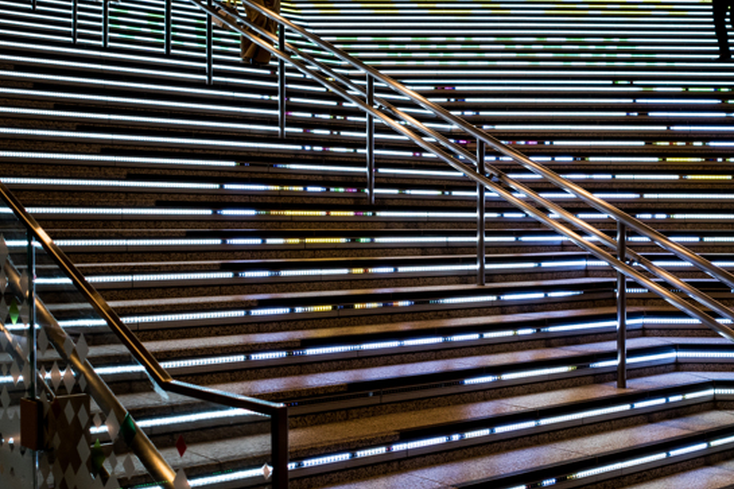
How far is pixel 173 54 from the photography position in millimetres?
9210

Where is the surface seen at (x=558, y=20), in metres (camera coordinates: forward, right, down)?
(11.73, 2.34, -2.74)

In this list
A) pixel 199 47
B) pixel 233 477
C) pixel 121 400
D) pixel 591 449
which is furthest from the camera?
pixel 199 47

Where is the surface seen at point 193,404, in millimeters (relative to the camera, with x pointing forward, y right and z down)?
(2326, -401, 374)

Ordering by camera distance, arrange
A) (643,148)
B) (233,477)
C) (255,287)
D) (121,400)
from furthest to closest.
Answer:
1. (643,148)
2. (255,287)
3. (121,400)
4. (233,477)

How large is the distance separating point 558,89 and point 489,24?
2.50 m

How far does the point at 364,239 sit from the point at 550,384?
180cm

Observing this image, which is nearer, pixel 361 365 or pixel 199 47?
pixel 361 365

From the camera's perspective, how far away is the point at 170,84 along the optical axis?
27.3ft

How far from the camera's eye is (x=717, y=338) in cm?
638

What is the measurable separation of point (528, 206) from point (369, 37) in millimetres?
5911

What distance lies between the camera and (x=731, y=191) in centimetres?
766

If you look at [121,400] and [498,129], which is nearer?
[121,400]

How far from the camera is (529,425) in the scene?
488 centimetres

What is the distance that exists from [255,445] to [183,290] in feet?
11.5

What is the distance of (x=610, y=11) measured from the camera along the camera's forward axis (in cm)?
1211

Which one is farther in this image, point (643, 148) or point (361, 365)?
point (643, 148)

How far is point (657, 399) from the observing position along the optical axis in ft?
17.8

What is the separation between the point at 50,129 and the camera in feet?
22.6

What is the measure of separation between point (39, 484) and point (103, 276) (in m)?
2.41

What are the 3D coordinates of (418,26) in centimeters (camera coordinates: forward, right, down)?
(1149, 61, -258)

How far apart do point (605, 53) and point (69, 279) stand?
8.53m

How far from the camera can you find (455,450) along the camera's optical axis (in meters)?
4.60
